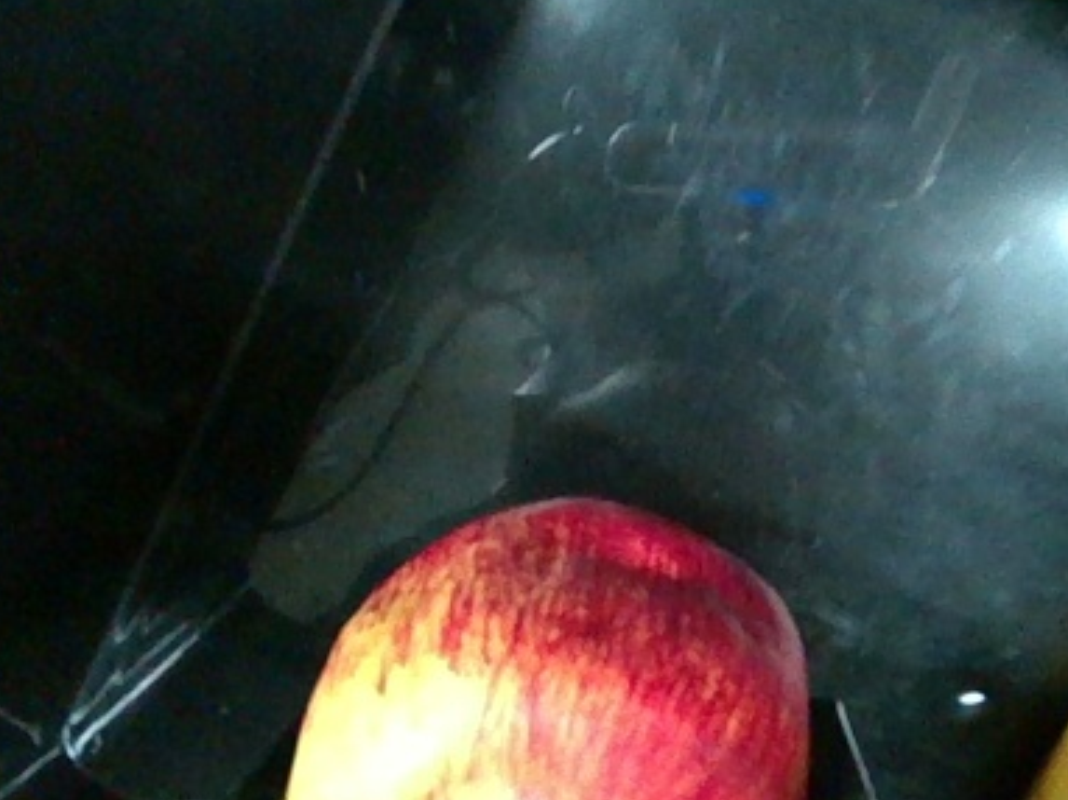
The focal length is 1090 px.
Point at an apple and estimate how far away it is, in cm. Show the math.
Location: (552, 759)
Edge pixels: (294, 767), (806, 767)
Size in pixels = 806 − 294 = 512 px
Real size ≈ 6.0 cm
Depth = focal length × real size / size in pixels = 1090 × 6.0 / 512 = 12.8 cm
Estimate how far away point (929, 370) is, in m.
0.18
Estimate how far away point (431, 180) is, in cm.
18.9
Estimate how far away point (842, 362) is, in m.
0.19
